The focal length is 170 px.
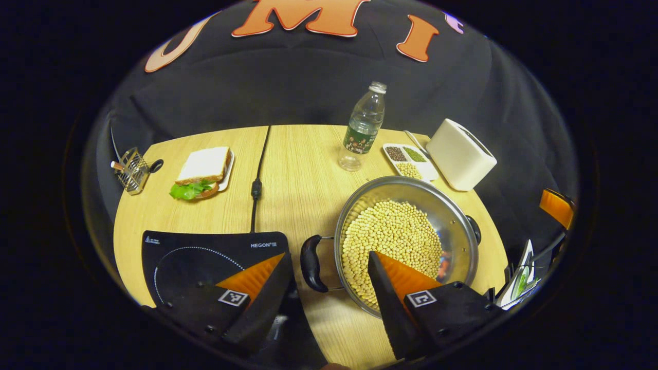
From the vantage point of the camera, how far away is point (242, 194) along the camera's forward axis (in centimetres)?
18.7

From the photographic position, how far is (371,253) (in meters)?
0.130

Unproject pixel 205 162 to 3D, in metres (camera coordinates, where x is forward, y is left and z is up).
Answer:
(0.174, 0.169, 0.038)

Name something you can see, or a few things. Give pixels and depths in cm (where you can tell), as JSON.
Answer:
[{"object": "white toaster", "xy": [460, 154], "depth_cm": 24.2}, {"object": "steel pot", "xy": [456, 221], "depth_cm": 17.7}, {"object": "black induction cooktop", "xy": [205, 254], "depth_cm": 10.3}, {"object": "wire rack", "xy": [131, 170]}, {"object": "plate", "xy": [226, 178], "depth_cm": 18.7}, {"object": "water bottle", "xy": [364, 126]}]

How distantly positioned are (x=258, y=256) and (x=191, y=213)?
0.403ft

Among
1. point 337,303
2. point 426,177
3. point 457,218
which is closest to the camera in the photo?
point 337,303

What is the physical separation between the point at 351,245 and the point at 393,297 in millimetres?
98

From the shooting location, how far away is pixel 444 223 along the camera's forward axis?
7.64 inches

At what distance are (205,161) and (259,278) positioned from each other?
187 millimetres

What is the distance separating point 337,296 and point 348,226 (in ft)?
0.302

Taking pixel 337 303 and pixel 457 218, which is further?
pixel 457 218

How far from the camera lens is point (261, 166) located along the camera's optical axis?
0.224 metres

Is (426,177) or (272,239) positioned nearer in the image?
(272,239)

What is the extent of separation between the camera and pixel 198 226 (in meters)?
0.142

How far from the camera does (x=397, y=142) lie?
355 mm

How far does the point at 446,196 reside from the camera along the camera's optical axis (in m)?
0.192

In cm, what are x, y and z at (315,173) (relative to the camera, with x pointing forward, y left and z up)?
(23.6, 1.9, 2.2)

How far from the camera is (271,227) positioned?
17.0 cm
